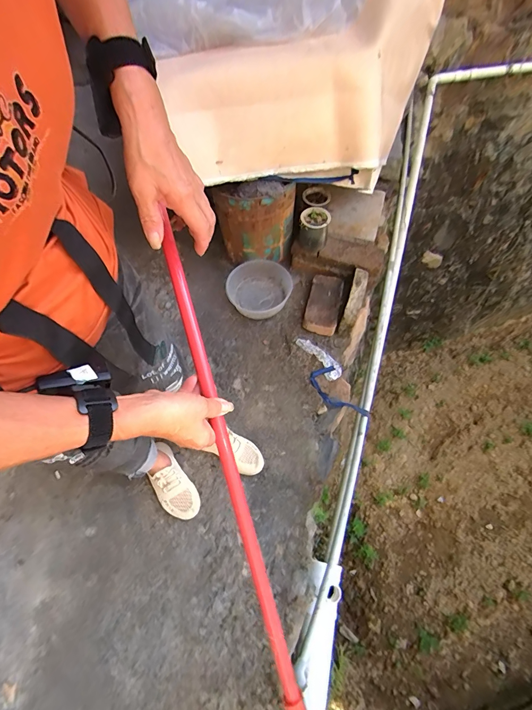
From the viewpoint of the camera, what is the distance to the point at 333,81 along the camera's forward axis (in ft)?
3.297

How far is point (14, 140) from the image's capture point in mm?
196

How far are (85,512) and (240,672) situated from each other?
585mm

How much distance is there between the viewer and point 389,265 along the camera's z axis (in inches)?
61.28

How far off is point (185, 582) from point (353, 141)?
137.5cm

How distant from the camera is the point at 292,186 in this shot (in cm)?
118.7

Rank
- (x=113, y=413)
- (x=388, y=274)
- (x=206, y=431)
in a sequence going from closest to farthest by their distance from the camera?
(x=113, y=413) → (x=206, y=431) → (x=388, y=274)

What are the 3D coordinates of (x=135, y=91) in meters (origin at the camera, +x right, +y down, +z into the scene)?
(-0.121, -0.243, 0.324)

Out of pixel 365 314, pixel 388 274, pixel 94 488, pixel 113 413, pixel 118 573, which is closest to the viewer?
pixel 113 413

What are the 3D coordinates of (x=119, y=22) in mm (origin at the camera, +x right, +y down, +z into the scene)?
(-128, -290, 307)

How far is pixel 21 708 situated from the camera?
0.825 meters

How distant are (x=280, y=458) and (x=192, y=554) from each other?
36.2 centimetres

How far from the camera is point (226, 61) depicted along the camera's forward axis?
0.997 meters

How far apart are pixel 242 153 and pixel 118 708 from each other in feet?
4.912

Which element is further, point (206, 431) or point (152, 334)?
point (152, 334)

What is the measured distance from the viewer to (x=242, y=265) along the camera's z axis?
139.6 cm

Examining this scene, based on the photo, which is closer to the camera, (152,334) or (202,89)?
(152,334)

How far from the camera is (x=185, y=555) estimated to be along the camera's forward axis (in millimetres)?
976

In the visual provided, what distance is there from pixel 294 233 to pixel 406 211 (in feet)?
2.700

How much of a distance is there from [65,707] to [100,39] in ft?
4.162

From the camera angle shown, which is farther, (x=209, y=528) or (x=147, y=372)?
(x=209, y=528)

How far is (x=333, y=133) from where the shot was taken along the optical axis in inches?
42.66

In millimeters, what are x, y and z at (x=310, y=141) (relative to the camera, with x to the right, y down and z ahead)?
(138, -664, 1091)
